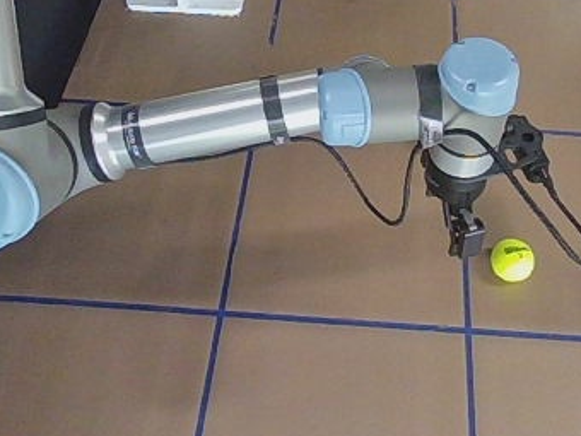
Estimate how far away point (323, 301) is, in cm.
103.3
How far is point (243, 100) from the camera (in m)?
0.724
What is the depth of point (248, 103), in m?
0.723
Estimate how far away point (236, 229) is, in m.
1.107
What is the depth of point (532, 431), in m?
0.921
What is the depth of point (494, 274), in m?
1.058
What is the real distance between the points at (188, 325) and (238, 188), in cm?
25.9
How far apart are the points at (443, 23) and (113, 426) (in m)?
0.997
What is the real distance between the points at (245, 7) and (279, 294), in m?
0.678
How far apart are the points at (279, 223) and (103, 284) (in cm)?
30.8
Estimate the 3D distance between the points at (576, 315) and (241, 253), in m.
0.562
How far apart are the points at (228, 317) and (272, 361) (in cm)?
10.3
